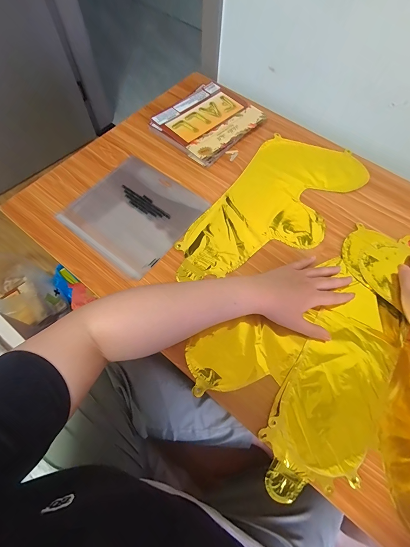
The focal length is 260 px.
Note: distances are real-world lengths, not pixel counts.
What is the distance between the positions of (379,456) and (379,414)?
48 millimetres

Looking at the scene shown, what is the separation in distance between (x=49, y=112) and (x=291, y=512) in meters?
1.433

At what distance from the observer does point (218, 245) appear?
0.452 meters

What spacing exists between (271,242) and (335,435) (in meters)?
0.294

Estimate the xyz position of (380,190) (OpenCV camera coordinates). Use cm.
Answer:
(34.6, -16.4, 51.7)

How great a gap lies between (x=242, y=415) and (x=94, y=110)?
1.719m

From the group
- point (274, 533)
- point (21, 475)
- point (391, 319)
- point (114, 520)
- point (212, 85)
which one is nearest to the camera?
point (21, 475)

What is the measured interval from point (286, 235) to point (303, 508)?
0.492 meters

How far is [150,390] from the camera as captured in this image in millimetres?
519

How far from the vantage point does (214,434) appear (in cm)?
54.4

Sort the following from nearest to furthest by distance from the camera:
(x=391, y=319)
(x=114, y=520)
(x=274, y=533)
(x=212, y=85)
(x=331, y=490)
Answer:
(x=114, y=520) < (x=331, y=490) < (x=391, y=319) < (x=274, y=533) < (x=212, y=85)

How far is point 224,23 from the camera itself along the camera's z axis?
689 millimetres

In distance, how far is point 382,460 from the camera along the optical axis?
330mm

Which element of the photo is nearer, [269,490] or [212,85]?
[269,490]

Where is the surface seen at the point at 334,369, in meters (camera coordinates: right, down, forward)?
(0.183, 0.136, 0.371)

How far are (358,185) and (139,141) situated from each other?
45.1cm

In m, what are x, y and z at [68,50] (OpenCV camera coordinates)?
(-0.594, -0.971, 1.141)

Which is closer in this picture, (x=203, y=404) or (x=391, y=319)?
(x=391, y=319)

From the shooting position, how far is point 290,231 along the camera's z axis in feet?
1.532

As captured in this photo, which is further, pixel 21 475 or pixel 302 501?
pixel 302 501

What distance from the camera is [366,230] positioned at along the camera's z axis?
0.470 meters

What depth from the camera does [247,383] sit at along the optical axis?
0.362 metres

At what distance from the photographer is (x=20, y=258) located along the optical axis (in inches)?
46.07
